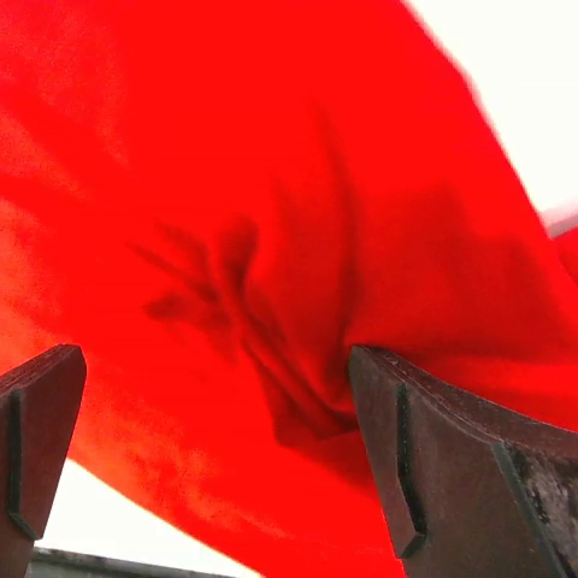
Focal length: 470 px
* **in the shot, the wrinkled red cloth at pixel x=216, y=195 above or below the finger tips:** above
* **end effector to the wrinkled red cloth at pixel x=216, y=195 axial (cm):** 2.8
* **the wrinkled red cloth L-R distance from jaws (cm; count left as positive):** -0.1
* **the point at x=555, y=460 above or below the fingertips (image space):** below
